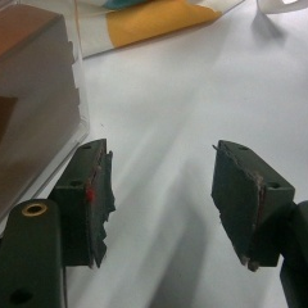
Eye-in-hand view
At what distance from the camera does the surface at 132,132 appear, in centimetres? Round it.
About 15 centimetres.
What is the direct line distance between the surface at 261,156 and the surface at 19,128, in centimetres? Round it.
About 11 centimetres.
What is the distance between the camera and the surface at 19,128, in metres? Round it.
About 0.09 metres.
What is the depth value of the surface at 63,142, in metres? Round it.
About 0.12 metres.
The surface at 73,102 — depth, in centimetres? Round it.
About 12 centimetres.
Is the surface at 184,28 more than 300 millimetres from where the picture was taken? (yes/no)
No.
